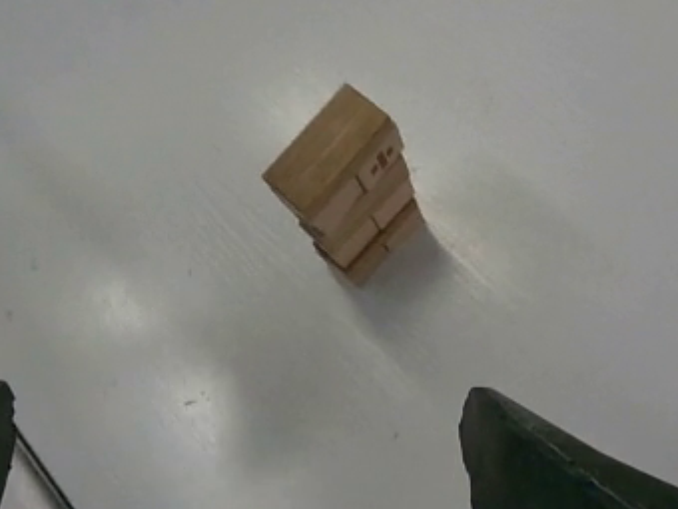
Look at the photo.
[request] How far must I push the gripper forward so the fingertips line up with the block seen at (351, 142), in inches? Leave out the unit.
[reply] 8.1
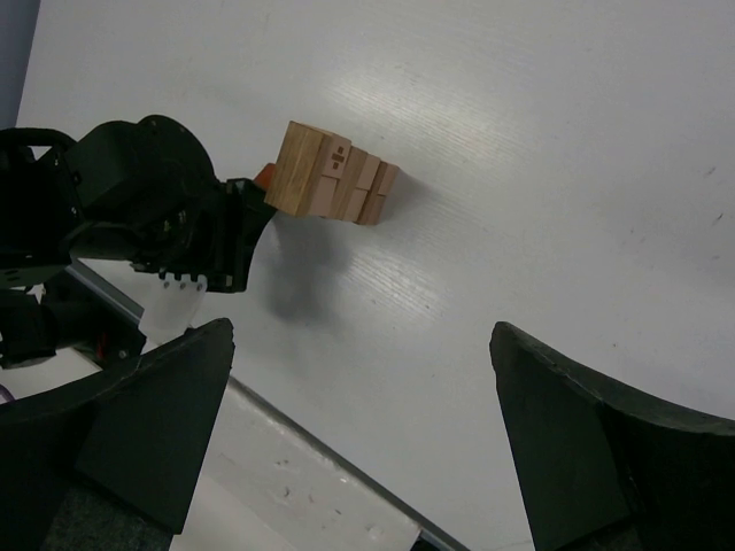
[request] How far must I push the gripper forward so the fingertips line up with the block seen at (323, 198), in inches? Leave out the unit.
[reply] 6.9
